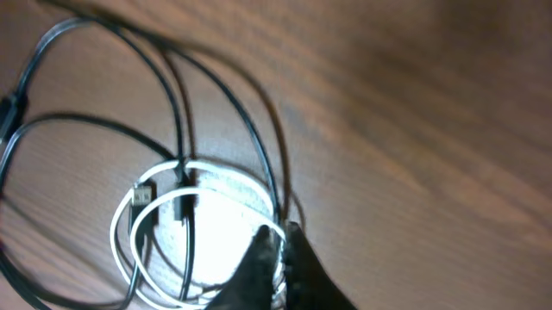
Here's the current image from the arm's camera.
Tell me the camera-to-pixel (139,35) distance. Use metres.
0.182 m
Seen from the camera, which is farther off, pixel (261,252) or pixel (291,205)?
pixel (291,205)
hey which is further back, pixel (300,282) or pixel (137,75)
pixel (137,75)
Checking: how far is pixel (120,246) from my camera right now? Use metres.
0.207 m
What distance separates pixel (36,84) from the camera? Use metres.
0.195 m
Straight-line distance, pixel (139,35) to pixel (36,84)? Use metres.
0.085 m
